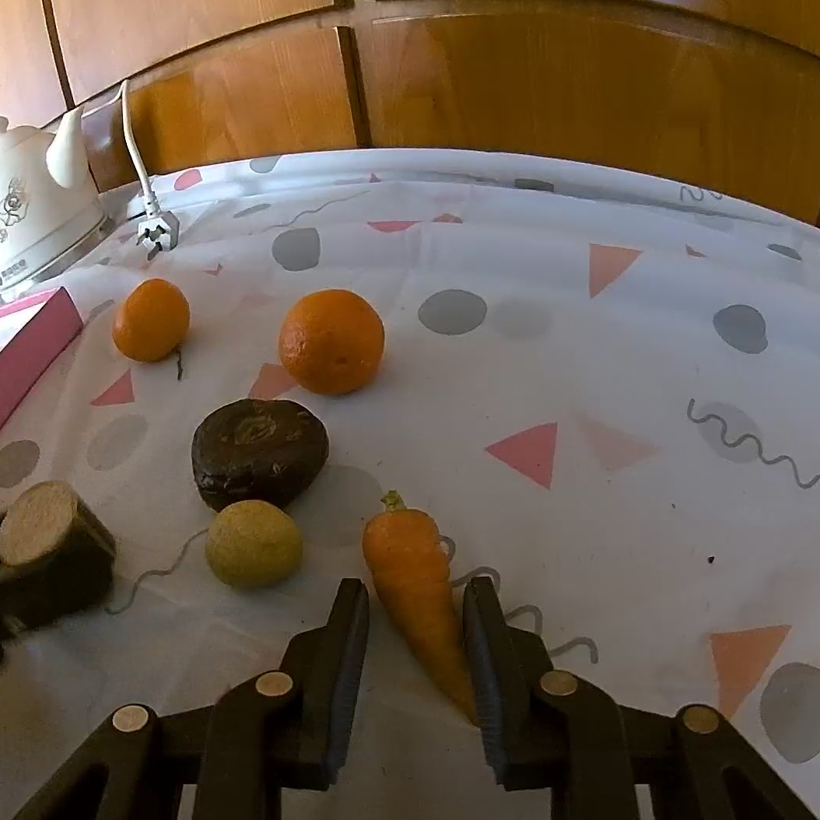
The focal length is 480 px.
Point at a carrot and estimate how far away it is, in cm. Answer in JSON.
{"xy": [406, 559], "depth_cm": 11.4}
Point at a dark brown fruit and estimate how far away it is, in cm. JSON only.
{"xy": [263, 450], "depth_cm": 13.3}
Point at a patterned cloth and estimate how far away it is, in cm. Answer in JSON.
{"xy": [730, 457], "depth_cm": 14.2}
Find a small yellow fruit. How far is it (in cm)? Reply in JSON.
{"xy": [254, 545], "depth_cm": 11.6}
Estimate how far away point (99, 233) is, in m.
0.369
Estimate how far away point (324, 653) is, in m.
0.086
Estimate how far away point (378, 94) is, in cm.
29.5
